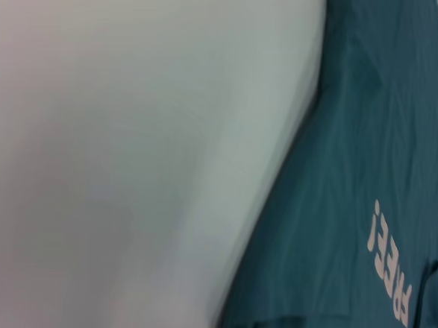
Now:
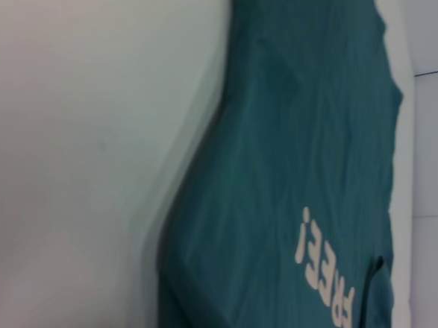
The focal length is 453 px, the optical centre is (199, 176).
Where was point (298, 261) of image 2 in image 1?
[370, 249]
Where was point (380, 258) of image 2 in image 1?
[436, 261]
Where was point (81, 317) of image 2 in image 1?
[221, 257]
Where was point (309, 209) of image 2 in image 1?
[379, 202]
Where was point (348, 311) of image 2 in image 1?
[405, 307]
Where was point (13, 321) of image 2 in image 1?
[183, 247]
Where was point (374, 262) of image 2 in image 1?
[430, 266]
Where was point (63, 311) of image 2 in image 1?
[210, 248]
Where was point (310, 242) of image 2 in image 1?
[379, 234]
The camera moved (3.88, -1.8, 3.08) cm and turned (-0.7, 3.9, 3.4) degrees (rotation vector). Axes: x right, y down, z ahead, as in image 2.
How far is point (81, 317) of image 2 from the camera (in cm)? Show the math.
Match in image 1: (221, 257)
Lens distortion: small
Corrected for the turn = (221, 257) rotated by (0.7, -3.9, -3.4) degrees = (195, 251)
Shift in x = 195 - 81 = 114 px
Pixels from centre = 195 - 199 = -4 px
Depth = (focal length * move right - pixels from centre * move ahead) / shift = (453 * 3.88 - (-4) * 3.08) / 114 = (1757.64 - (-12.32)) / 114 = 1769.96 / 114 = 15.5 cm
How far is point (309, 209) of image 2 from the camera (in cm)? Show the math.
Match in image 1: (379, 202)
Lens distortion: small
Corrected for the turn = (379, 202) rotated by (0.7, -3.9, -3.4) degrees = (345, 186)
Shift in x = 345 - 309 = 36 px
Pixels from centre = 345 - 199 = 146 px
Depth = (focal length * move right - pixels from centre * move ahead) / shift = (453 * 3.88 - 146 * 3.08) / 36 = (1757.64 - 449.68) / 36 = 1307.96 / 36 = 36.3 cm
